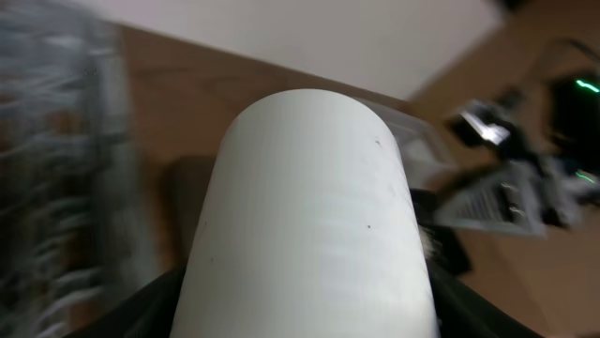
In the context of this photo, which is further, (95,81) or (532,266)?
(532,266)

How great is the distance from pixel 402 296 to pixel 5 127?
14.42 inches

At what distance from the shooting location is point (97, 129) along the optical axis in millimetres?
344

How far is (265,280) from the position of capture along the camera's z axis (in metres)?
0.062

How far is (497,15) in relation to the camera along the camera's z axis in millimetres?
865

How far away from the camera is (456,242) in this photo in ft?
2.483

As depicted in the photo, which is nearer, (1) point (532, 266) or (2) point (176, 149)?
(2) point (176, 149)

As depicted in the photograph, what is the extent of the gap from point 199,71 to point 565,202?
0.518 m

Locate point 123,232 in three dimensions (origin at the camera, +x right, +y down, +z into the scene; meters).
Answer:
(-0.177, 0.062, 0.297)

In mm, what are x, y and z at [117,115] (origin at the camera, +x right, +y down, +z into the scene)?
(-228, -67, 373)

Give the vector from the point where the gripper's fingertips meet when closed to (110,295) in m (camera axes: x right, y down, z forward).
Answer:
(-0.166, 0.075, 0.167)

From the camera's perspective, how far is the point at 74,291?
0.245 m

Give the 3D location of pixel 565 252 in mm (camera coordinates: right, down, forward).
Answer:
(696, 218, 797)

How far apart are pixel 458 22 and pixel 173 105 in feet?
2.788

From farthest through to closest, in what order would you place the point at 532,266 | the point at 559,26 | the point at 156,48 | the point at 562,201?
the point at 532,266
the point at 559,26
the point at 156,48
the point at 562,201

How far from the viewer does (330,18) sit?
2.094 feet

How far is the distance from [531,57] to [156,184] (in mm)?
961

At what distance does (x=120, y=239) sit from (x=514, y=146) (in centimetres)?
37.4

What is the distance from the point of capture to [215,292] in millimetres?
64

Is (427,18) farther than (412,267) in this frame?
Yes

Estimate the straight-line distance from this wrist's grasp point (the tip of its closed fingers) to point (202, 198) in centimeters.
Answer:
30.9

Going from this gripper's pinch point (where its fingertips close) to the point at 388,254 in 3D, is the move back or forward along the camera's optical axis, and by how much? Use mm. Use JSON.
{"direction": "back", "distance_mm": 24}

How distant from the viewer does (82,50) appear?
1.291 feet

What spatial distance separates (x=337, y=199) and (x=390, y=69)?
3.129ft

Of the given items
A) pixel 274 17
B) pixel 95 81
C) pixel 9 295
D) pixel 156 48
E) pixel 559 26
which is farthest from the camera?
pixel 559 26

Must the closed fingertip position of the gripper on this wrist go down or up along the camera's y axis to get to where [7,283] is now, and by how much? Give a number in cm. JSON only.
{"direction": "down", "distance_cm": 4.9}

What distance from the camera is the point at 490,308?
6.5cm
